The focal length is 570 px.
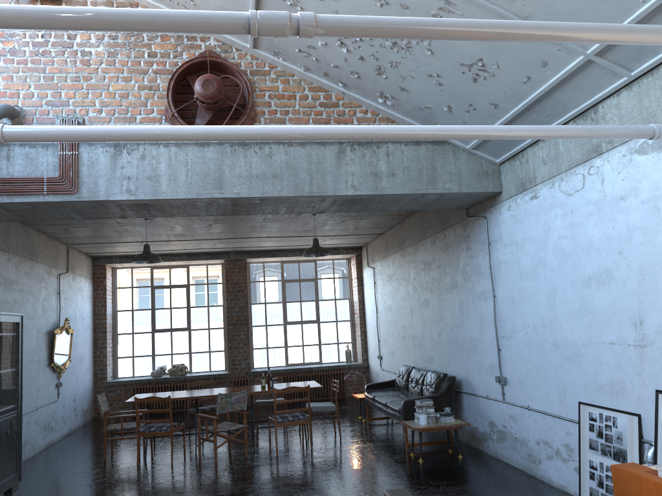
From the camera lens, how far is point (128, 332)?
14.9 metres

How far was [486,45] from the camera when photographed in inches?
203

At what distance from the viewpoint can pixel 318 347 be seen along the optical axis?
616 inches

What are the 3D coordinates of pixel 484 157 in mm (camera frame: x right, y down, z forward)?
(1928, -1140, 7199)

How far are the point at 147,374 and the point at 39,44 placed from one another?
10060 millimetres

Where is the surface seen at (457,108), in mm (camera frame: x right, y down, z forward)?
(1407, -1558, 6383)

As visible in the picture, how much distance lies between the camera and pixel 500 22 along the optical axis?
2.43 m

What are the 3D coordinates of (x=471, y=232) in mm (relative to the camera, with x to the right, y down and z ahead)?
(2011, -217, 8199)

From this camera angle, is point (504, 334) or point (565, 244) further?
point (504, 334)

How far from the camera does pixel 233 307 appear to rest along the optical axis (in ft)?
48.1

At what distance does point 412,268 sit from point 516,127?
7309mm

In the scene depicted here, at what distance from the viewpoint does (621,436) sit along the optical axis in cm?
508

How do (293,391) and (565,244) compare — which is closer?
(565,244)

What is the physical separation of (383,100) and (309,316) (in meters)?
9.67

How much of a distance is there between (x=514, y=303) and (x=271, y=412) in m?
7.59

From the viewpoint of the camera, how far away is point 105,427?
899 centimetres

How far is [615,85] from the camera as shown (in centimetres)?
495

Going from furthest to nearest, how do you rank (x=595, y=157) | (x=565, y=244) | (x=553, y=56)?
(x=565, y=244), (x=595, y=157), (x=553, y=56)

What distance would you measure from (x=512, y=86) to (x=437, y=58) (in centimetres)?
78

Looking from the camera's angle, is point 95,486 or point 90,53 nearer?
point 90,53

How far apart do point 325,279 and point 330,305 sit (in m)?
0.73

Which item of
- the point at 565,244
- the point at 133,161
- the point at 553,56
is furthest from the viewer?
the point at 133,161

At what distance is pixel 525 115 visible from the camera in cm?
599
